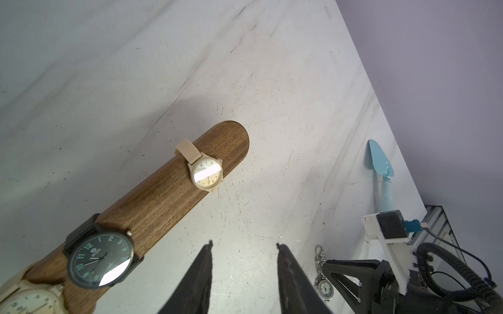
Which is farther from the tips of the gripper's fingers, the beige watch near <208, 174> or the black watch near <98, 261>? the black watch
Does 10 cm of forward motion undershoot the brown wooden stand near <168, 195>, in terms of where the gripper's fingertips end up? True or false? false
Which side of the frame must the brown wooden stand near <168, 195> be shifted toward so it is in line with the gripper? right
Toward the brown wooden stand near <168, 195> in the image: is the black watch near <98, 261> moved up or down? up
